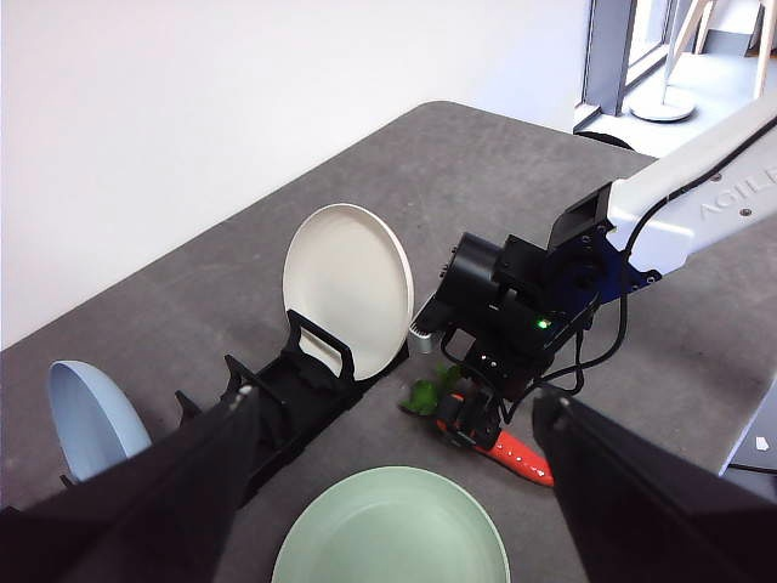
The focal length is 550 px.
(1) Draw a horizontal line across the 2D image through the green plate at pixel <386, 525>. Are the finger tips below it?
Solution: No.
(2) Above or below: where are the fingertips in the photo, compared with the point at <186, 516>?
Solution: Above.
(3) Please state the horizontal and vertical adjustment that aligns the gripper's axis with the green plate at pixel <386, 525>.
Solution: 1.0 centimetres left, 31.0 centimetres down.
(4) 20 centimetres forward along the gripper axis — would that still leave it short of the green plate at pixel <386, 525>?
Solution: Yes.
